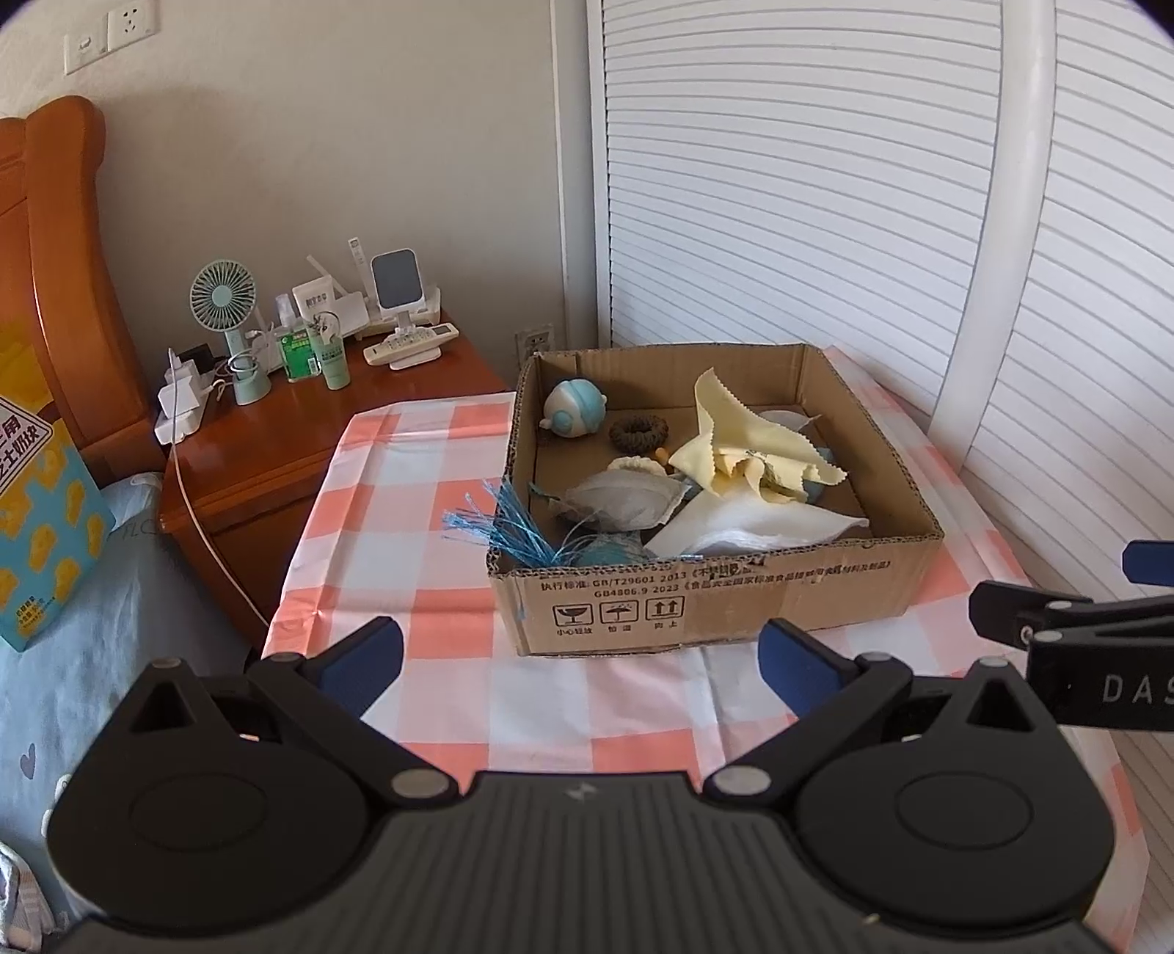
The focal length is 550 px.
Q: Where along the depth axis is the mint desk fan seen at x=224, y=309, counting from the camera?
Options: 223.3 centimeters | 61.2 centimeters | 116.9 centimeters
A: 61.2 centimeters
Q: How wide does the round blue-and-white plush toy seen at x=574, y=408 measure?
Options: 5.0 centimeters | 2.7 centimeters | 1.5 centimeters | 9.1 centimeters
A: 5.0 centimeters
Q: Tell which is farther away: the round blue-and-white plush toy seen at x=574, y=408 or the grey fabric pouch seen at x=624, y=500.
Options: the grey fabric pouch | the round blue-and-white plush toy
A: the round blue-and-white plush toy
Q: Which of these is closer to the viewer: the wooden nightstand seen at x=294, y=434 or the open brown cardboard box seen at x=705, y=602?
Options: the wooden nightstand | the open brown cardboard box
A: the open brown cardboard box
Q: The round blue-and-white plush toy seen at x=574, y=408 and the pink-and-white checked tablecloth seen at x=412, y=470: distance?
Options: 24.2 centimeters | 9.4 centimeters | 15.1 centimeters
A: 15.1 centimeters
